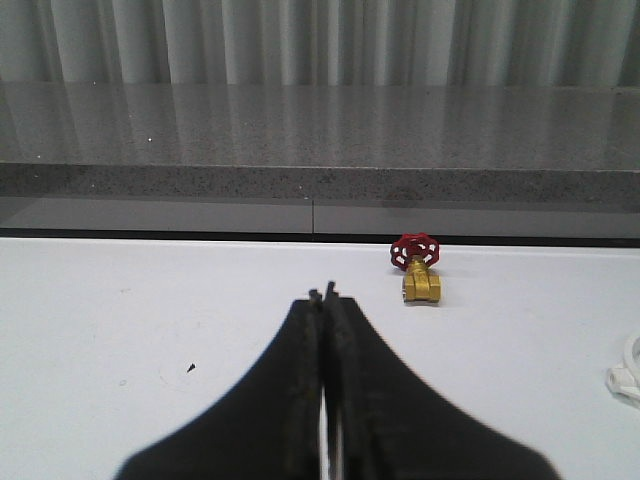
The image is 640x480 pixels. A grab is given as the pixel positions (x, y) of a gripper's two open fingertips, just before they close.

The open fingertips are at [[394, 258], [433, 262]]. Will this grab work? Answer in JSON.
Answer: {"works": false, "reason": "too_narrow"}

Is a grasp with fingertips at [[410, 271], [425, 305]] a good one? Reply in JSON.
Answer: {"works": false, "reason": "finger_hits_object"}

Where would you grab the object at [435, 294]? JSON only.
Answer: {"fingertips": [[380, 257], [448, 262]]}

